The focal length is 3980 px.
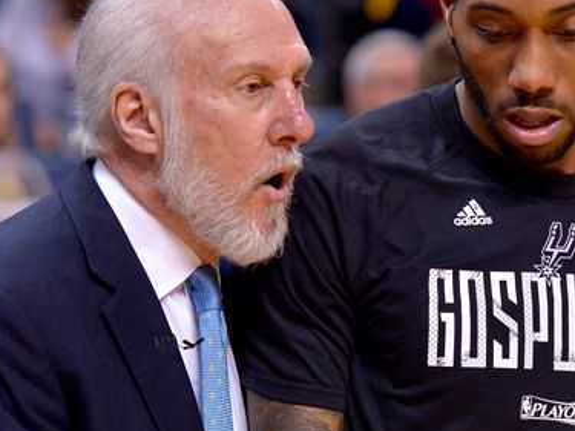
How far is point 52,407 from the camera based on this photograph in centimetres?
522

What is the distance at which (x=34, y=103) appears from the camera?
15320 millimetres

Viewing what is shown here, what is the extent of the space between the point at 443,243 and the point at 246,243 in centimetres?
28

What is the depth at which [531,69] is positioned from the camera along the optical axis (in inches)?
203

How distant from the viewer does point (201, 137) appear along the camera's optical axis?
5.47 metres

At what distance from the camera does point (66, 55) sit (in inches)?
607

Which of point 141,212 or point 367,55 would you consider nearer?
point 141,212

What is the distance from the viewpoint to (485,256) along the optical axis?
17.8 ft

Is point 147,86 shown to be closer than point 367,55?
Yes

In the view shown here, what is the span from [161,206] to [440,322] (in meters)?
0.48

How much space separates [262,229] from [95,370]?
293 mm

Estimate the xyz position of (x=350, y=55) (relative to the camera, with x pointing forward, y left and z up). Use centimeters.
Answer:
(1476, -23, 59)

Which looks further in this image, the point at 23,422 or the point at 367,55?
the point at 367,55

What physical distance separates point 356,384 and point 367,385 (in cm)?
2

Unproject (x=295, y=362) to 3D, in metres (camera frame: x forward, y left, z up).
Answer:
(5.38, -0.01, -0.20)

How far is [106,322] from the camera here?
5.40 m

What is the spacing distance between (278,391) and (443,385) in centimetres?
23

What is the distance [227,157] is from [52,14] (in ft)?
32.6

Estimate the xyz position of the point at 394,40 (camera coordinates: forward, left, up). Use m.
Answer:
(13.58, -0.37, 0.60)

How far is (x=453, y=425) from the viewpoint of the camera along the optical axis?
5.32m

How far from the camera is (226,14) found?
5460mm
